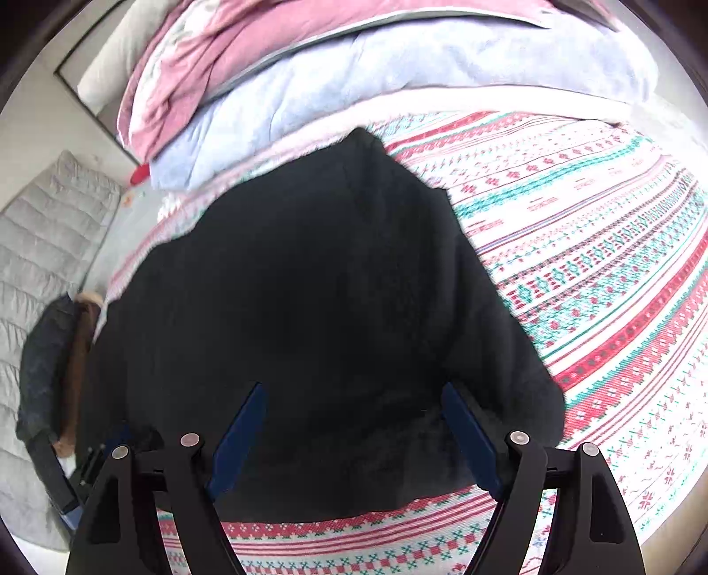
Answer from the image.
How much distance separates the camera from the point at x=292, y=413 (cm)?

18.0

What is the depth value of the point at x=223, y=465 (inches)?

2.6

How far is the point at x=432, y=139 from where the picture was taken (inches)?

11.3

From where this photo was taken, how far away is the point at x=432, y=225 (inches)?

7.7

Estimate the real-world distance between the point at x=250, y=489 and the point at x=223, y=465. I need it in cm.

13.5

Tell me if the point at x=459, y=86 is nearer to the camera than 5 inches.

No

